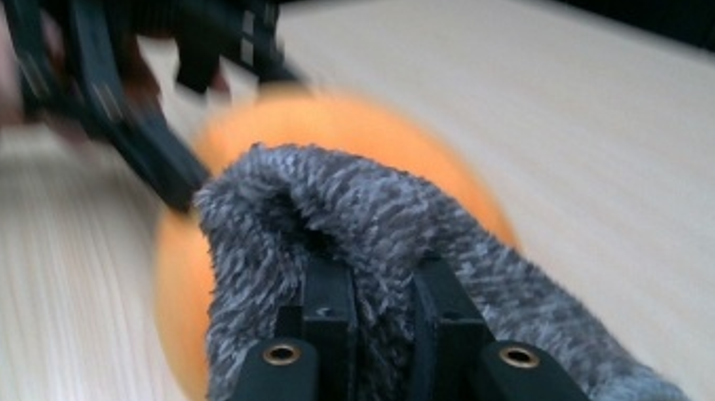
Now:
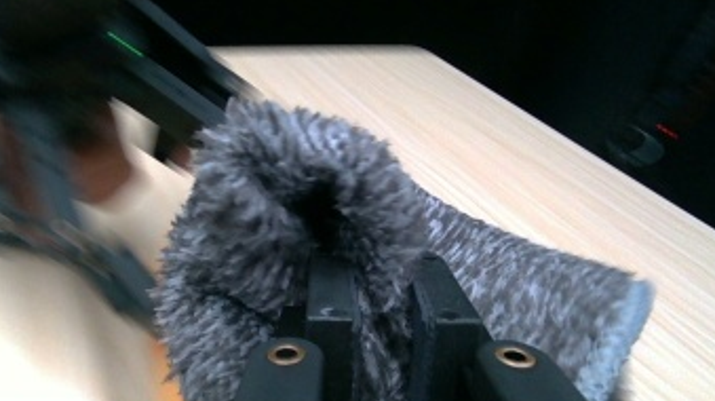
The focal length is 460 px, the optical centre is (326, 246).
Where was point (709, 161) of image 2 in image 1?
out of view
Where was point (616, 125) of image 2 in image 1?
[706, 29]
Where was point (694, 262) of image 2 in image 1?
out of view
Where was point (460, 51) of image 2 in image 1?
out of view
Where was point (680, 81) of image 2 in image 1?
out of view
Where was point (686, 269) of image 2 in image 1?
out of view
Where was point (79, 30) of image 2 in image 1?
out of view
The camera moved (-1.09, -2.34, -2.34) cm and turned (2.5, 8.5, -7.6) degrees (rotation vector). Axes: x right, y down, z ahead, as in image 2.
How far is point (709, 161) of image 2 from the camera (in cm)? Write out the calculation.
Same point in image 1: out of view, so can't triangulate
Depth by eye ≈ 155.1 cm
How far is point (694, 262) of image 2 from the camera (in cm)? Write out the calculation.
Same point in image 1: out of view, so can't triangulate
Depth by eye ≈ 38.8 cm
